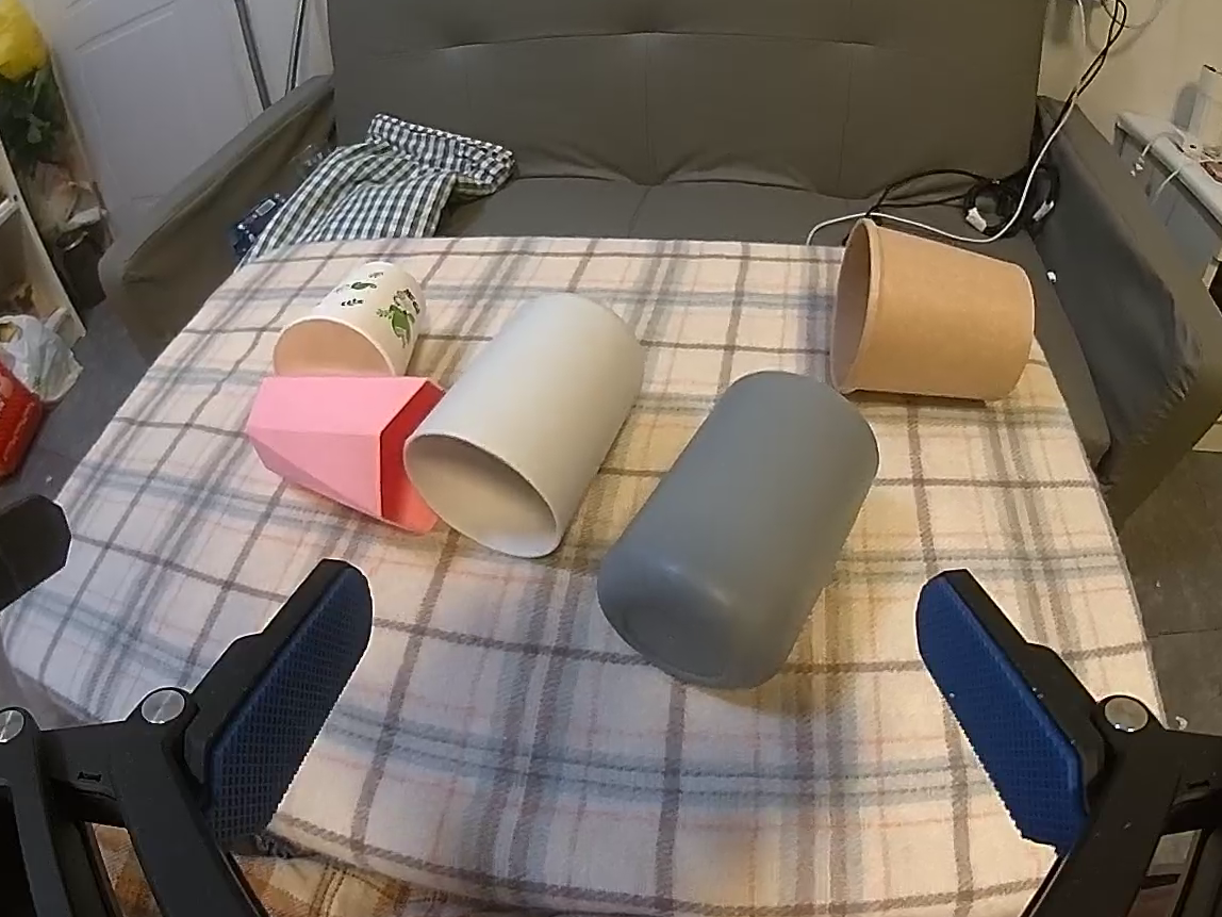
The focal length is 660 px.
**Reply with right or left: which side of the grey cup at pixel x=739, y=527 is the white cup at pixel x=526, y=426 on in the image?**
Left.

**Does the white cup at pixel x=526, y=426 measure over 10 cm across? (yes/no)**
No.

